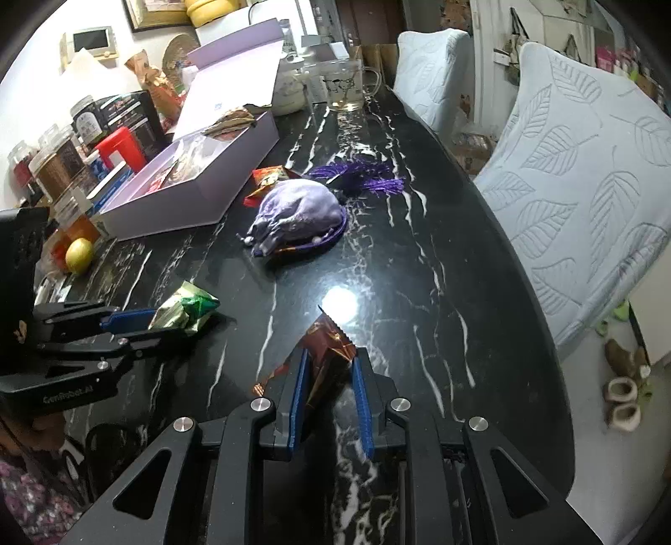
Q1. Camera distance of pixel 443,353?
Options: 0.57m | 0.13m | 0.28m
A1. 0.13m

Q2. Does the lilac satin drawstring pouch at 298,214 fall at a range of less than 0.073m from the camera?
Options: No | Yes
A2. No

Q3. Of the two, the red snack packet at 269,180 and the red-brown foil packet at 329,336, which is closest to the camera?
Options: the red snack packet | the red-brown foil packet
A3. the red-brown foil packet

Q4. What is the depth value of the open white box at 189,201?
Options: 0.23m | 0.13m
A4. 0.23m

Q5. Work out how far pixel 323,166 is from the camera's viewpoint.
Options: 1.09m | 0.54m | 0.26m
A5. 0.26m

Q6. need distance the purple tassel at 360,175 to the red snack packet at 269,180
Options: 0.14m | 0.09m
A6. 0.09m

